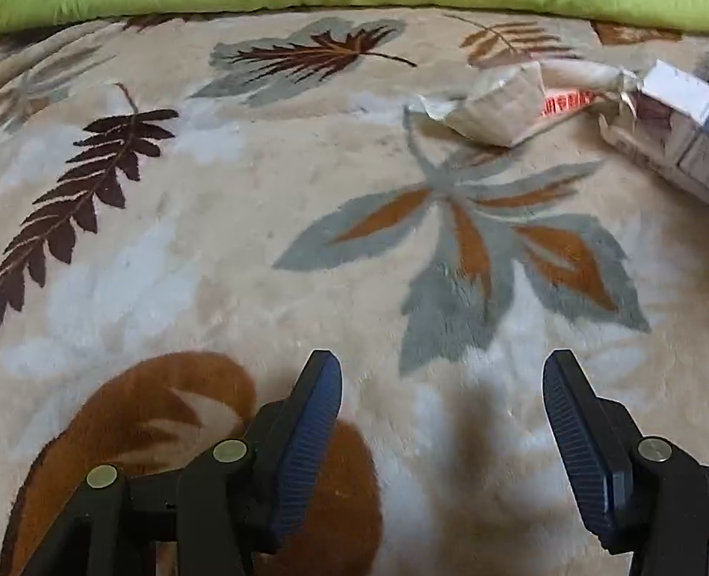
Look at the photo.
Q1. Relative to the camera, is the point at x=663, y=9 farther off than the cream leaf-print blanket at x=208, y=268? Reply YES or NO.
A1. YES.

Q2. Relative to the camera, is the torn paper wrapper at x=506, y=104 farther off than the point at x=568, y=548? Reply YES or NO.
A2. YES.

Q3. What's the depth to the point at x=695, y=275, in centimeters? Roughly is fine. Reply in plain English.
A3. The depth of the point at x=695, y=275 is 17 cm.

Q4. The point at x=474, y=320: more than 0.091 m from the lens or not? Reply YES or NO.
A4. YES.

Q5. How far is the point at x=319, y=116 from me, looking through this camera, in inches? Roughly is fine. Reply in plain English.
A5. Measured from the camera, the point at x=319, y=116 is 10 in away.

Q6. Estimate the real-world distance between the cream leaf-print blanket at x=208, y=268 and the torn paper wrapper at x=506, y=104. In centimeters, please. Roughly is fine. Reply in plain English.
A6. From the cream leaf-print blanket at x=208, y=268 to the torn paper wrapper at x=506, y=104 it is 15 cm.

